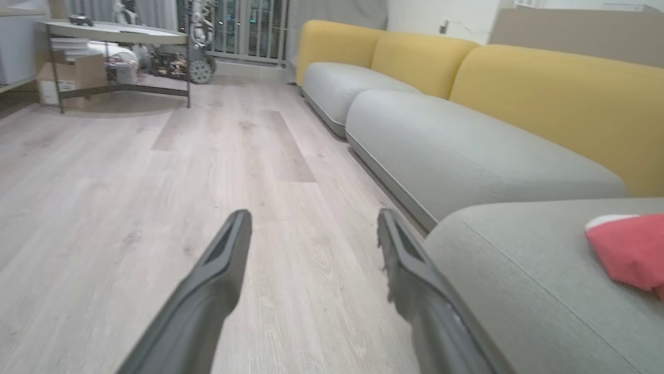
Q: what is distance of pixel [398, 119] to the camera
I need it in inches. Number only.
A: 53.5
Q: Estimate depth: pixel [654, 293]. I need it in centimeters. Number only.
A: 43.0
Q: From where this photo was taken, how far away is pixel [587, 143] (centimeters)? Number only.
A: 117.7
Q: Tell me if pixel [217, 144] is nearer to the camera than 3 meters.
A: Yes.
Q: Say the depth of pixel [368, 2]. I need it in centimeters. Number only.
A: 338.3
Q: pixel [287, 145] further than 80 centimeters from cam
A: Yes.
